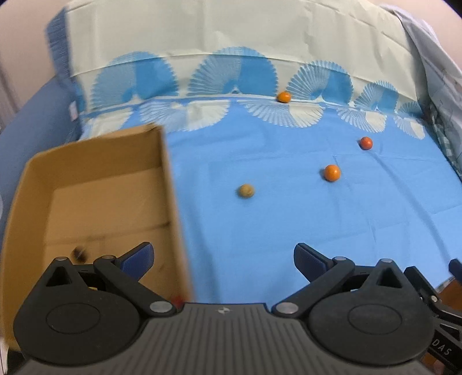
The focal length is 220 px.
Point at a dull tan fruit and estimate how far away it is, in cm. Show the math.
Position in the image: (245, 191)
Edges: (237, 195), (253, 187)
Apparent span = sqrt((253 - 237)^2 + (195 - 187)^2) = 18 px
Actual span ≈ 3.3 cm
Distance from the camera = focal length * actual span / apparent span = 220 * 3.3 / 18 = 40.3 cm
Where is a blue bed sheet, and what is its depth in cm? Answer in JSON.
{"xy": [260, 230], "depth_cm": 36.2}
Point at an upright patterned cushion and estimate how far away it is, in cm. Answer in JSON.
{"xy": [231, 43], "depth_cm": 47.6}
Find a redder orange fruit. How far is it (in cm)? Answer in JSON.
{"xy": [366, 142], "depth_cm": 49.1}
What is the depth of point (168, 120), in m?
0.53
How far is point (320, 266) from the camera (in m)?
0.09
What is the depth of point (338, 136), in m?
0.52
